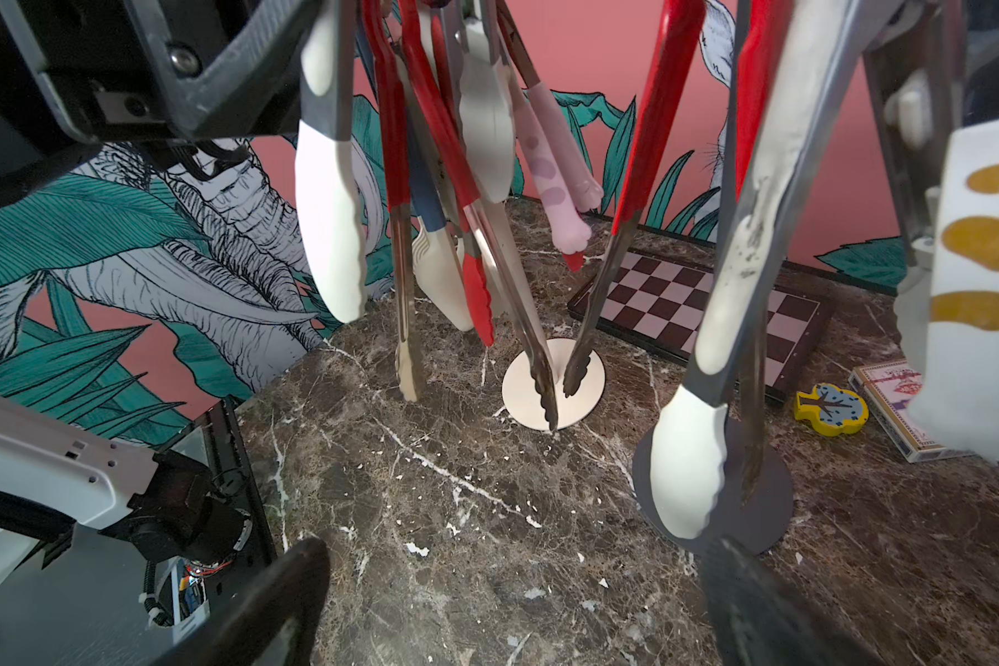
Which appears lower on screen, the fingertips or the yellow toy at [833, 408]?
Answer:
the fingertips
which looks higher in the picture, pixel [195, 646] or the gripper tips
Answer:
the gripper tips
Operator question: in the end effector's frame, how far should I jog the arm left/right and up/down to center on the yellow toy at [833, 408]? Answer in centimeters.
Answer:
31.8 cm to the right, 13.0 cm down
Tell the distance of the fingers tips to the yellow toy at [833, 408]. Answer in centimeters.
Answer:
42.0 cm
